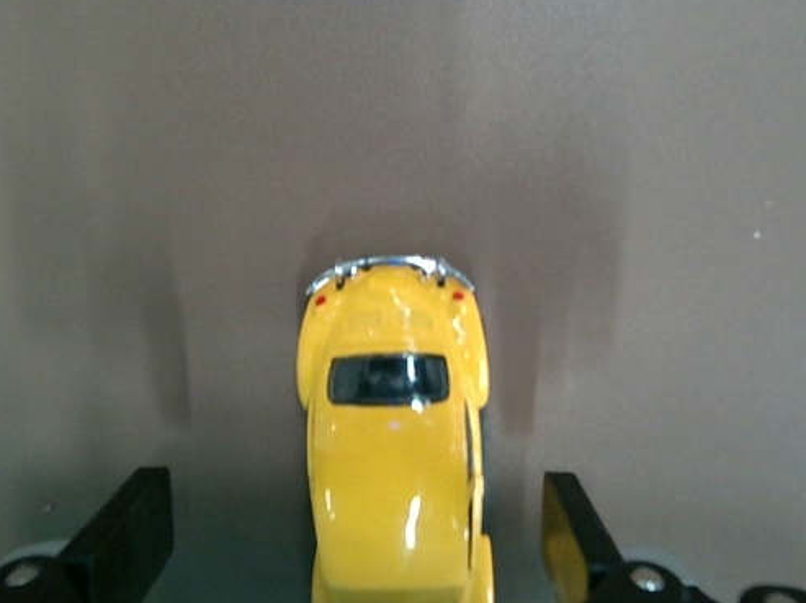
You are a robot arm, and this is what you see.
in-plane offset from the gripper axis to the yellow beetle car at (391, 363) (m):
right 0.01 and up 0.04
